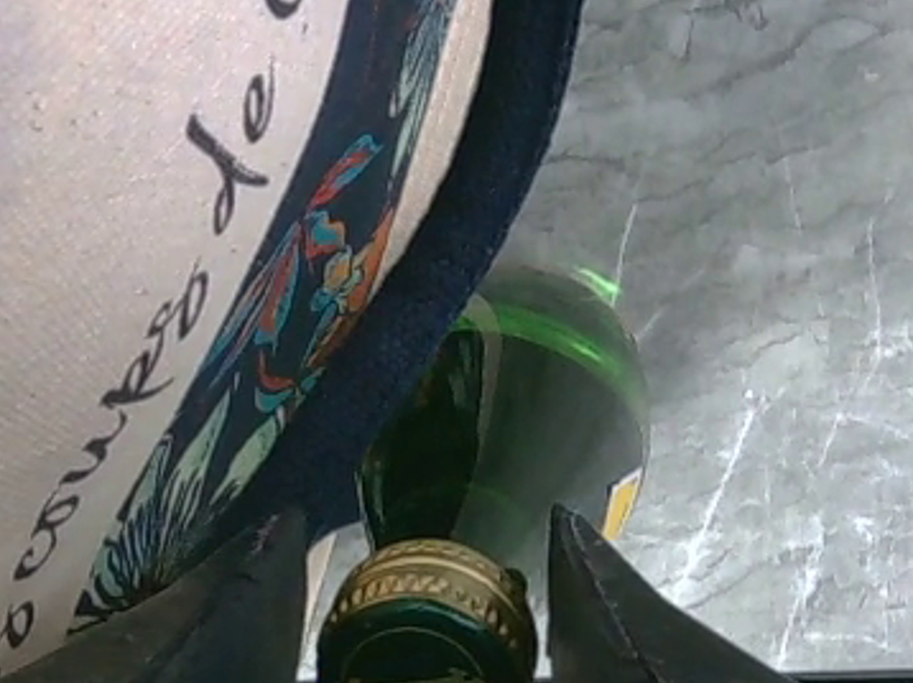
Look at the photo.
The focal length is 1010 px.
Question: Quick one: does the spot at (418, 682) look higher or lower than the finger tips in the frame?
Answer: Lower

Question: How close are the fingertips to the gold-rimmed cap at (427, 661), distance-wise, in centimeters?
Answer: Approximately 2.9 cm

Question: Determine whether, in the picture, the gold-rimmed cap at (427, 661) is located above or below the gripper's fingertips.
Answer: Below

